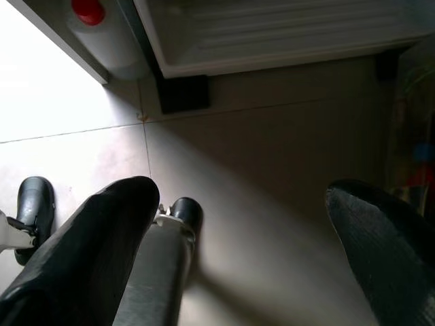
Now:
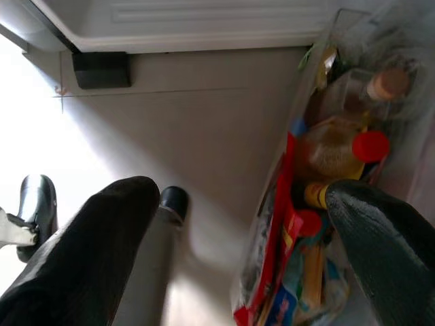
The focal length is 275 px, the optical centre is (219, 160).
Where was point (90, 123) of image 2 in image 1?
[173, 147]
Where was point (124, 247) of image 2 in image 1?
on the gripper
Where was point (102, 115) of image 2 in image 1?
[184, 137]
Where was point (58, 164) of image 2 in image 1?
hidden
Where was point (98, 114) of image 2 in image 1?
[180, 137]
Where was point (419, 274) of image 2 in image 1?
on the gripper
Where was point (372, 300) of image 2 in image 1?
on the gripper
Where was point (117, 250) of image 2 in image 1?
on the gripper
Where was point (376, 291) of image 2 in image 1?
on the gripper
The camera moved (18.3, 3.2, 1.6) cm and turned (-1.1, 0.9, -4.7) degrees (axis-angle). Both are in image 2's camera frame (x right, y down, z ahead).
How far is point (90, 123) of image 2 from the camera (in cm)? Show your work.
In image 1: (173, 147)
Lens distortion: small
Without the rotation = (173, 147) rotated by (1.1, -0.9, 4.7) degrees = (170, 138)
Shift in x = 170 - 90 = 80 px
Pixels from centre = 170 - 219 = -49 px
Depth = (focal length × move right - pixels from centre × move ahead) / shift = (275 × 18.3 - (-49) × 1.6) / 80 = (5032.5 - (-78.4)) / 80 = 5110.9 / 80 = 63.9 cm
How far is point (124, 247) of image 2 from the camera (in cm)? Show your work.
In image 1: it moves with the camera, so can't triangulate
Depth ≈ 7.4 cm
